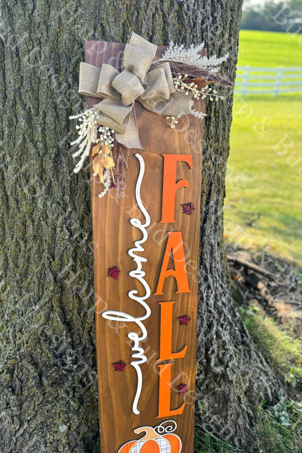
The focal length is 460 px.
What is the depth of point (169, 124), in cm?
113.9
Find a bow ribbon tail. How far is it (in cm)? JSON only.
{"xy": [130, 133], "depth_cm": 109.7}
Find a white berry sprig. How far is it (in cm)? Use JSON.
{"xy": [195, 89], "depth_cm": 113.2}
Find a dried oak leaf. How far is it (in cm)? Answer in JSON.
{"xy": [198, 81], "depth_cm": 112.3}
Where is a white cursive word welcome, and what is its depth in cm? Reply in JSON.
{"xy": [132, 293], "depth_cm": 118.6}
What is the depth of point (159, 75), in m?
1.070
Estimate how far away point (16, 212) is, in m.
1.235
